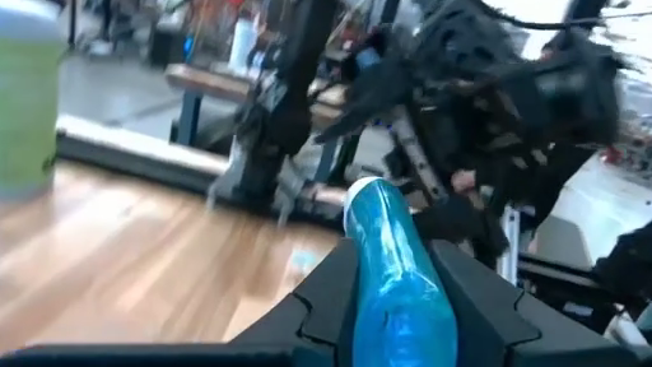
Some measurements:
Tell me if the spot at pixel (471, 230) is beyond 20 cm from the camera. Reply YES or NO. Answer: YES
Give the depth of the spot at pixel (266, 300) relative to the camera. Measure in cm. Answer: 44.2 cm
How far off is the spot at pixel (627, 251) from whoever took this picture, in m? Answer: 0.599 m
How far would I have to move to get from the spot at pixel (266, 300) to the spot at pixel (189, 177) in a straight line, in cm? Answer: 29.1 cm
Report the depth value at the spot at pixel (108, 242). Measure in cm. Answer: 47.6 cm
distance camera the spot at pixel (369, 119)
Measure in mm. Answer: 292 mm
